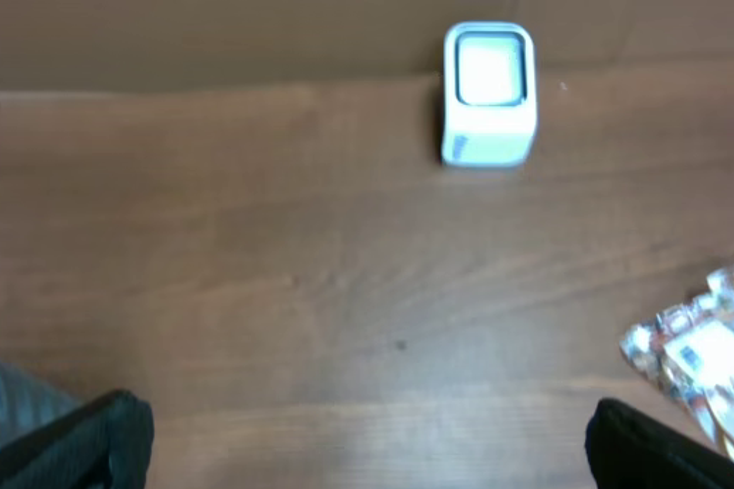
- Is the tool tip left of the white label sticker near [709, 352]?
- Yes.
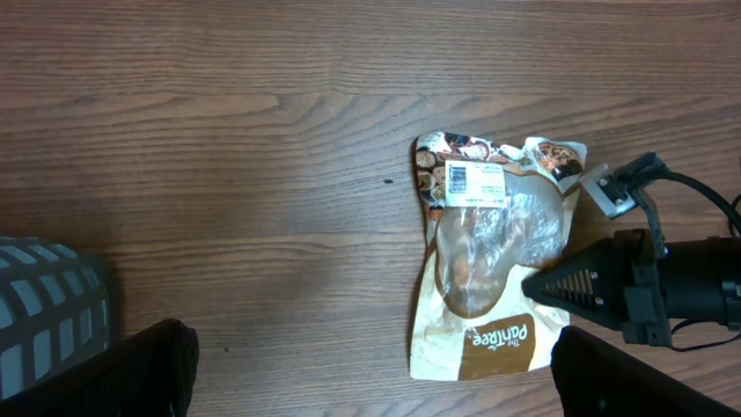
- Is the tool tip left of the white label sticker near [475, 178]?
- Yes.
